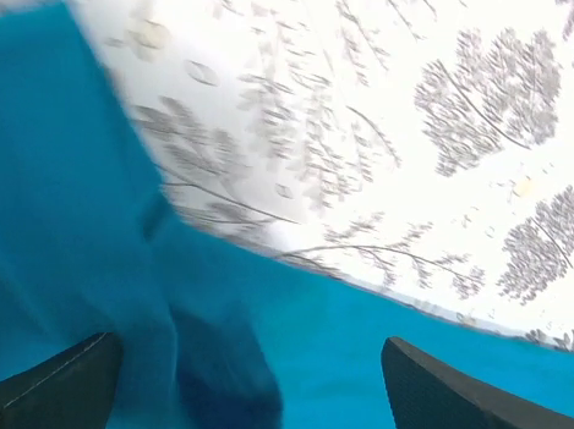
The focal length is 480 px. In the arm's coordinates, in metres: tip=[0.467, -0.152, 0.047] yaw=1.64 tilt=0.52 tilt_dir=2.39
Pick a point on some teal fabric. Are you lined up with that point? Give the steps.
Teal fabric: at (25, 234)
Going straight down, the gripper lands at: (214, 298)
Offset right in the picture ≈ -0.056 m
Offset up in the picture ≈ 0.035 m
Picture right, in the arm's axes = (cos(yaw), sin(yaw)) = (cos(1.64), sin(1.64)) = (-0.069, 0.998)
Picture up, in the arm's axes = (-sin(yaw), cos(yaw)) = (-0.998, -0.069)
Move = offset right × picture right + offset up × picture up = -0.056 × (-0.069, 0.998) + 0.035 × (-0.998, -0.069) = (-0.031, -0.058) m
Target = tip + move = (0.467, -0.152) + (-0.031, -0.058) = (0.436, -0.210) m
Distance to move = √((-0.031)² + (-0.058)²) = 0.066 m
Lined up (within 0.02 m)? 0.066 ≥ 0.02, so no
